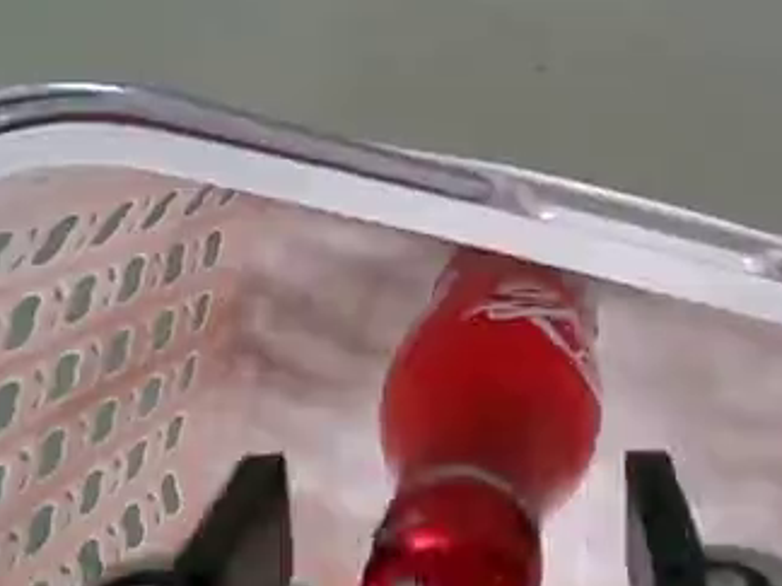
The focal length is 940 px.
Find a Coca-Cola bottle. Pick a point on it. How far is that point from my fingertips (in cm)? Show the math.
Where the fingertips would meet: at (463, 483), depth ~ 15.6 cm
Coca-Cola bottle: at (476, 442), depth ~ 17.9 cm
Forward = object depth - fingertip depth = 17.9 - 15.6 = 2.3 cm
Right of the fingertips ~ 0.1 cm
Down from the fingertips ~ 0.0 cm
Straight-line distance = sqrt(forward**2 + right**2 + down**2) = sqrt(2.3**2 + 0.1**2 + 0.0**2) = 2.3 cm
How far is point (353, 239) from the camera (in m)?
0.329
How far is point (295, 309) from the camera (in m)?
0.334
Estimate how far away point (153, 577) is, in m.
0.108
